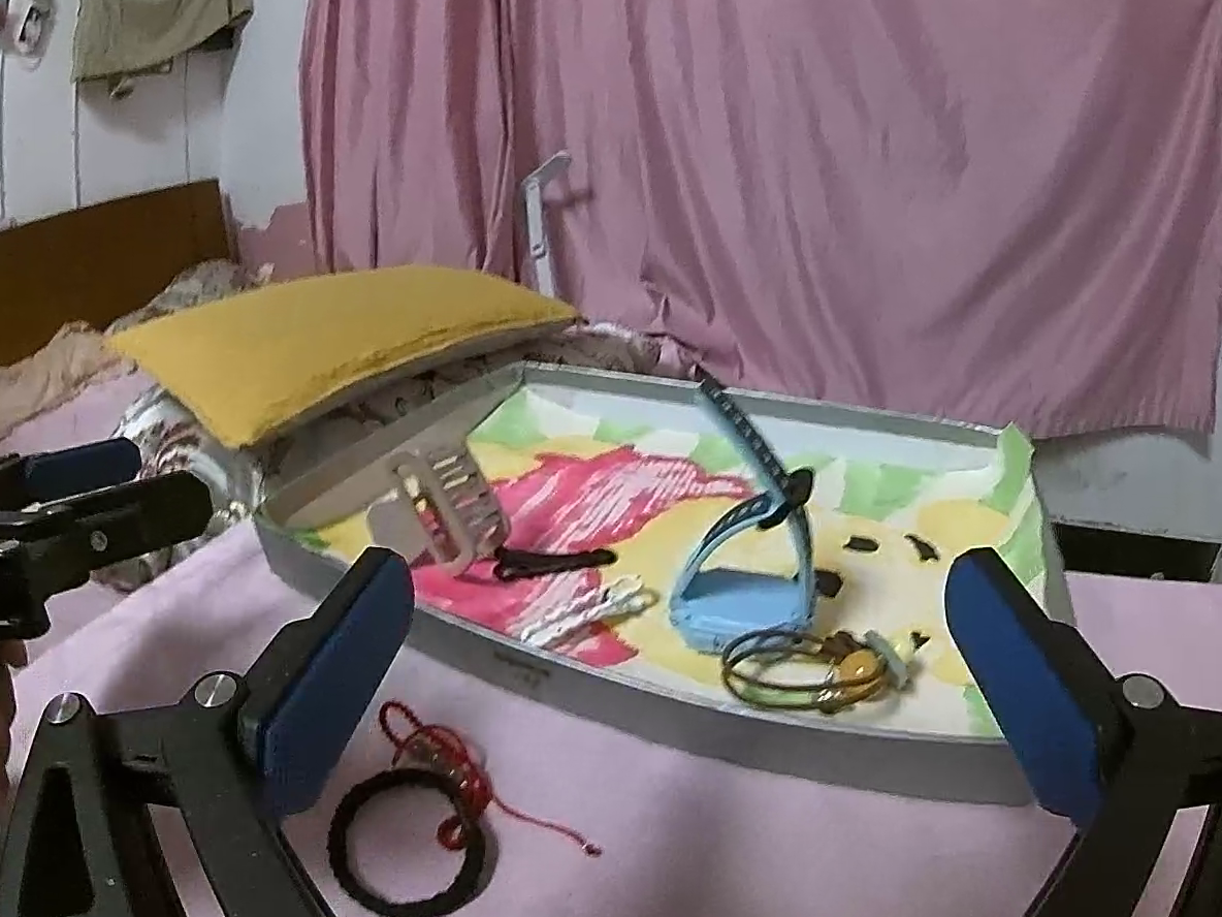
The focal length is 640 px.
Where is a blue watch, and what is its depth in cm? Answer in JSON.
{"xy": [745, 587], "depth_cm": 23.9}
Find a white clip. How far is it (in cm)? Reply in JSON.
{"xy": [591, 607], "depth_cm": 25.0}
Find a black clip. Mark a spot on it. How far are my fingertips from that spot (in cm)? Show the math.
Where the fingertips would meet: at (678, 548), depth ≈ 12.9 cm
Black clip: at (554, 563), depth ≈ 27.8 cm
Forward = object depth - fingertip depth = 27.8 - 12.9 = 14.9 cm
Right of the fingertips ≈ -5.5 cm
Down from the fingertips ≈ 5.0 cm
Distance = sqrt(forward^2 + right^2 + down^2) = sqrt(14.9^2 + (-5.5)^2 + 5.0^2) = 16.7 cm
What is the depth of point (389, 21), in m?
1.470
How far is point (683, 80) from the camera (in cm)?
127.8
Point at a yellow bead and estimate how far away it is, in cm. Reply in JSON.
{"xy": [860, 667], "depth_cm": 19.8}
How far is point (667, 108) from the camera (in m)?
1.317
